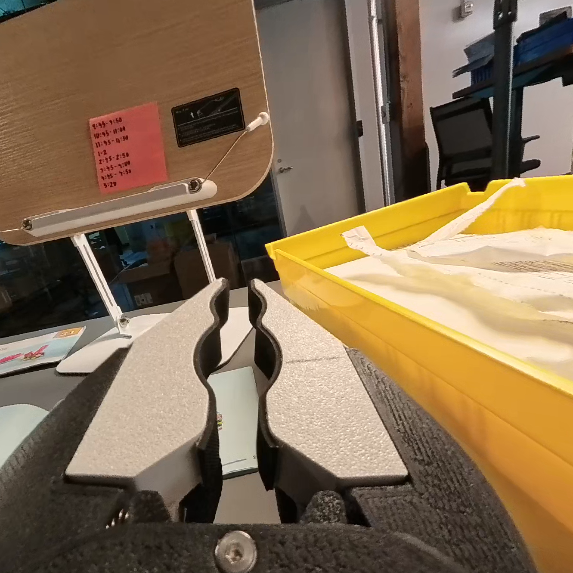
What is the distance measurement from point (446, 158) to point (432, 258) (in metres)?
3.131

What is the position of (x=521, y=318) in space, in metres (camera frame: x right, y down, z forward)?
(0.104, 0.016, 0.172)

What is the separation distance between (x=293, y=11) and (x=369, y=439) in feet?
14.616

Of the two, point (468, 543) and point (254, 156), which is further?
point (254, 156)

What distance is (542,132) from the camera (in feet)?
15.676

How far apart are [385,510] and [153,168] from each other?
1.192 ft

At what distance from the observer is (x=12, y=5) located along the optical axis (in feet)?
9.459

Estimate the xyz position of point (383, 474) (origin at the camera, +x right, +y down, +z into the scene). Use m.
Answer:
(0.017, 0.035, 0.065)

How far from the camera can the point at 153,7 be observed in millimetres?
347

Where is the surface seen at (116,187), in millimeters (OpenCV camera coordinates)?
(-181, -102, 351)

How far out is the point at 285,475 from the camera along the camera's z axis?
0.228 feet

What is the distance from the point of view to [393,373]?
0.571 ft

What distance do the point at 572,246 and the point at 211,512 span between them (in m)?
0.268

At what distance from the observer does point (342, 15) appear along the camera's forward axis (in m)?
3.709

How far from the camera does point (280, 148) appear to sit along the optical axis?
12.879ft

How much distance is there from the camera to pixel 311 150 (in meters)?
3.977

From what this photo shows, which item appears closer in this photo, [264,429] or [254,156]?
[264,429]

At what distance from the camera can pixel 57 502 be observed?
5.2cm

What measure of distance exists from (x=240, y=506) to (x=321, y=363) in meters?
0.132

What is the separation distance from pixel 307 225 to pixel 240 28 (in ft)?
12.661
